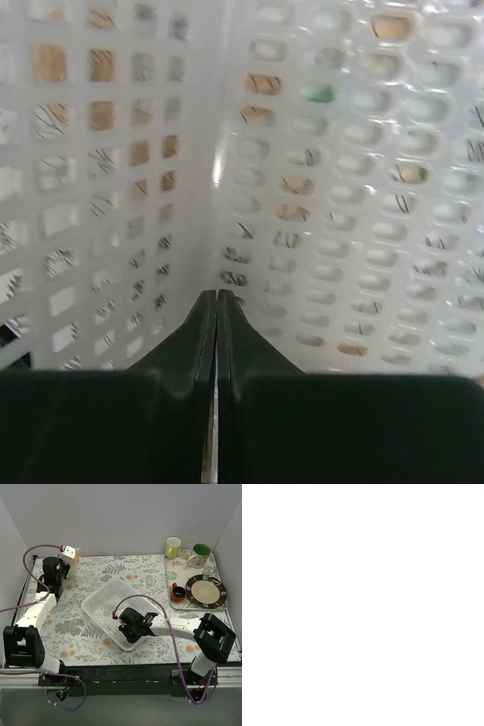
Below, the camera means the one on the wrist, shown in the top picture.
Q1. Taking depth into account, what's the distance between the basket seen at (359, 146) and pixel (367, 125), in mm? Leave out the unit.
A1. 7

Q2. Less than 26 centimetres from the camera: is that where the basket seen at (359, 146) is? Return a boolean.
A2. True

